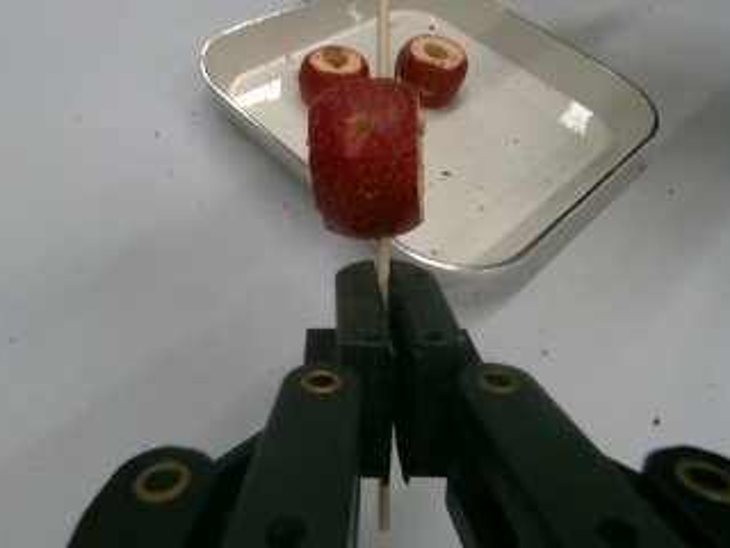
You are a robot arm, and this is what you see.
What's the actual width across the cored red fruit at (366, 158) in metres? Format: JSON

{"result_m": 0.018}

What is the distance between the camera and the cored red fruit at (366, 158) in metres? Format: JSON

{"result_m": 0.075}

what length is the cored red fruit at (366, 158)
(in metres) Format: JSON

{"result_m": 0.025}

